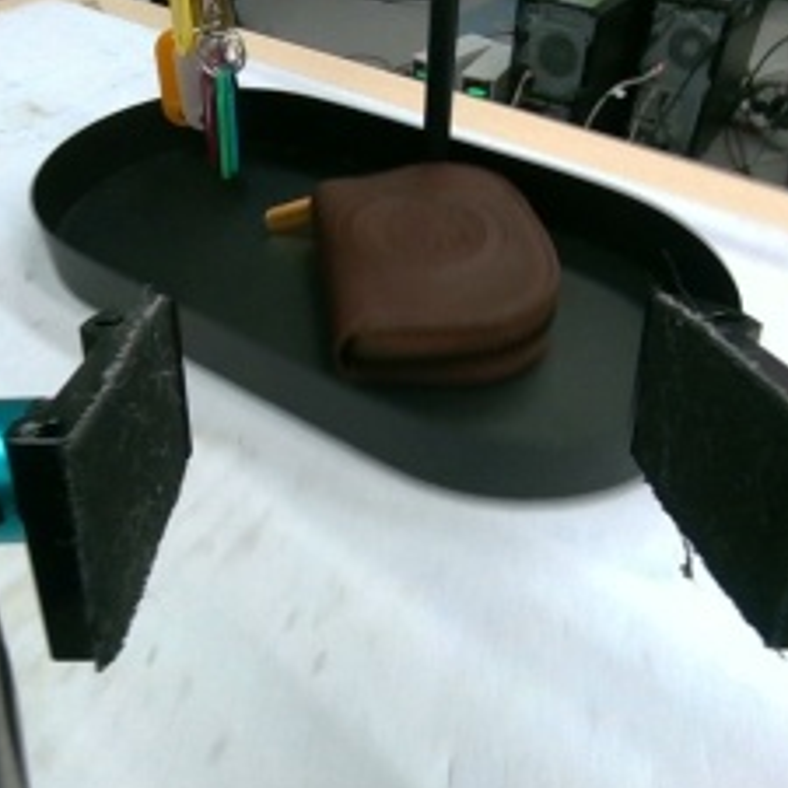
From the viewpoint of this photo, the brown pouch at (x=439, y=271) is 26.5 centimeters away.
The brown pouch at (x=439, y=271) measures 8.2 centimeters across.
